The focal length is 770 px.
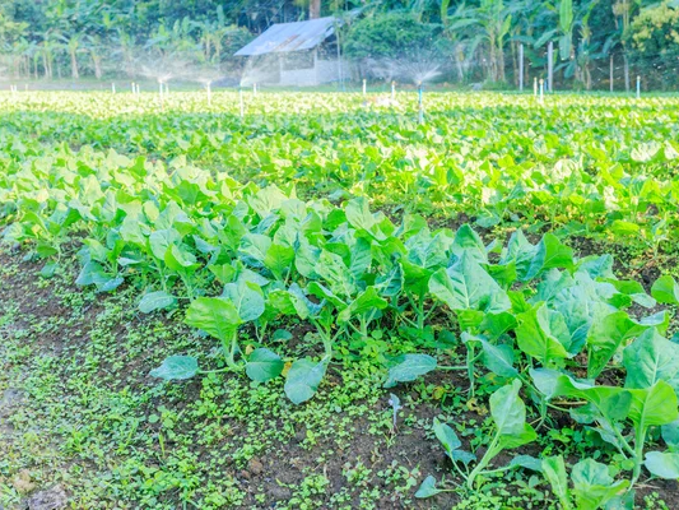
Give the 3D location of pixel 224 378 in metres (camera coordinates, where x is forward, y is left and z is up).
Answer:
(3.55, 0.53, -0.57)

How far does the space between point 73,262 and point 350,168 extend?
3085 millimetres

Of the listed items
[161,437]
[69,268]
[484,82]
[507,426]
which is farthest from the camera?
[484,82]

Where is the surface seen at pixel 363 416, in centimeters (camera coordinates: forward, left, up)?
(311, -10, -66)

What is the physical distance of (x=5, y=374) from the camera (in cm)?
417

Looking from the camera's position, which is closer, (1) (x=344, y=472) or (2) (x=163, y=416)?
(1) (x=344, y=472)

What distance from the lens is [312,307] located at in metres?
3.48

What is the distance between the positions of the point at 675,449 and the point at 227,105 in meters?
19.2

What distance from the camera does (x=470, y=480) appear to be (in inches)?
103

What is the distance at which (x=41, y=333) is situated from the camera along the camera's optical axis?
15.3ft

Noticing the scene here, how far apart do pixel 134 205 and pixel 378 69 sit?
34.3 metres

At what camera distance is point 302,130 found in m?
11.9

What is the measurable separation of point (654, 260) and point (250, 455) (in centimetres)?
316

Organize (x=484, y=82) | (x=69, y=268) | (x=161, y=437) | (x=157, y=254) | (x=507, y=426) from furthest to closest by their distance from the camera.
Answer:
(x=484, y=82) → (x=69, y=268) → (x=157, y=254) → (x=161, y=437) → (x=507, y=426)

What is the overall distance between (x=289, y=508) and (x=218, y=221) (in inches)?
103

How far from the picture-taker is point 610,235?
5.34 meters

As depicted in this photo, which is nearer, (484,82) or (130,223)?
(130,223)

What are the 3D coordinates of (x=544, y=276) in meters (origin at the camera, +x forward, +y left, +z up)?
(3.81, -1.02, -0.10)

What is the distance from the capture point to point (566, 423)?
2877mm

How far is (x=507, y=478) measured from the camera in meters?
2.64

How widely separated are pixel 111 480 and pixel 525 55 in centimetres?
3413

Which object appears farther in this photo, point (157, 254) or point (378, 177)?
point (378, 177)

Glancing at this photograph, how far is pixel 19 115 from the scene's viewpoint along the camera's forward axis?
17540mm
